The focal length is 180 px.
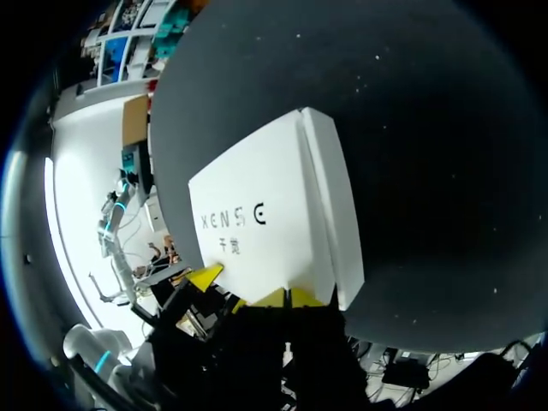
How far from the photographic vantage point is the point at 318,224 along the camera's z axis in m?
0.106

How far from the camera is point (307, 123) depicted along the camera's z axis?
0.097 m

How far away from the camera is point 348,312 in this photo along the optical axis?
0.169 meters

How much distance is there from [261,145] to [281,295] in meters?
0.098

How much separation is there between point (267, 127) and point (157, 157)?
0.583 metres

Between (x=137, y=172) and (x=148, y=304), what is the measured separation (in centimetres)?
226.8

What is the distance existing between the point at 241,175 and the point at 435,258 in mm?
165

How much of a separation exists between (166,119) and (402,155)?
1.748 feet

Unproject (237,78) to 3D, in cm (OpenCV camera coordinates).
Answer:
(-6.0, -17.2, 16.3)

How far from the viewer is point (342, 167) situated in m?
0.121

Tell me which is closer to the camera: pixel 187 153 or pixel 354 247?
pixel 354 247

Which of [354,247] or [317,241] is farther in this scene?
[354,247]

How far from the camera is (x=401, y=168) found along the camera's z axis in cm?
10.1

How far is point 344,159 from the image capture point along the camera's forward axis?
12.6 centimetres

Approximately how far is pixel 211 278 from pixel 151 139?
0.683 meters

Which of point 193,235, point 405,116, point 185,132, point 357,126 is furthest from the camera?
point 193,235

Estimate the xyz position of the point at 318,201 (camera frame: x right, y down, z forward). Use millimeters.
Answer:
(19, -11, 105)

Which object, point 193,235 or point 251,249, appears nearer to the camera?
point 251,249

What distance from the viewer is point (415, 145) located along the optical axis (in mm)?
89

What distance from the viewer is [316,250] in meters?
0.105

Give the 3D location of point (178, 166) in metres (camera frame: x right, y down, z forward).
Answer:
(-0.248, -0.122, 0.346)

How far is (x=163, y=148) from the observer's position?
0.406 meters

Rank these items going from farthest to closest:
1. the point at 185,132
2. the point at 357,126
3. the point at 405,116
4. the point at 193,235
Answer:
the point at 193,235, the point at 185,132, the point at 357,126, the point at 405,116
